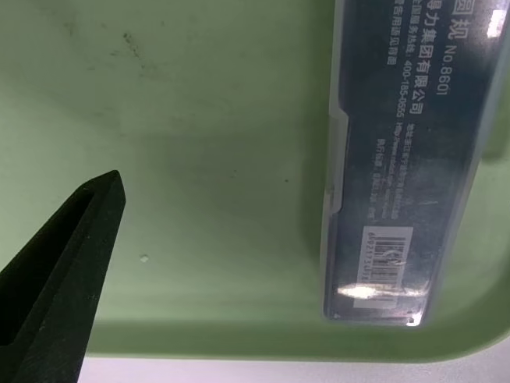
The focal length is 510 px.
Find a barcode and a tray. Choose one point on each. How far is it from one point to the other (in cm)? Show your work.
Barcode: pixel (385, 242), depth ≈ 13.6 cm
Tray: pixel (5, 64), depth ≈ 12.7 cm
Offset across the image ≈ 10.8 cm
Depth offset = 13.6 − 12.7 = 0.9 cm
Distance = √(offset across the image² + depth offset²) = √(10.8² + 0.9²) = 10.8 cm
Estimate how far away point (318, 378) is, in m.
0.216
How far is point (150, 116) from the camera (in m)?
0.134
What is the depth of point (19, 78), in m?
0.129
